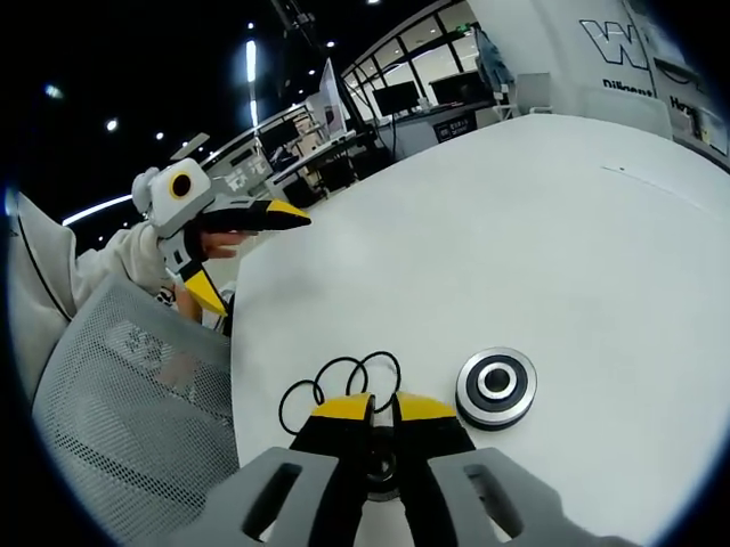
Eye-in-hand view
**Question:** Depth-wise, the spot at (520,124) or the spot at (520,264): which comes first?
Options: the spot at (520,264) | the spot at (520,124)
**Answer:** the spot at (520,264)

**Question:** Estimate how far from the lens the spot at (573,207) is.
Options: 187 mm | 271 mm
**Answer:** 187 mm

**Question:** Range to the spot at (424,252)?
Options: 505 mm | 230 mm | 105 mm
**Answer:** 230 mm

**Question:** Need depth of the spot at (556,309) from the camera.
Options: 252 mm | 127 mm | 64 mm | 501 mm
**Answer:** 127 mm

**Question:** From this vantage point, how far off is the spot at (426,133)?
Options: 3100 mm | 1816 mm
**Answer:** 1816 mm

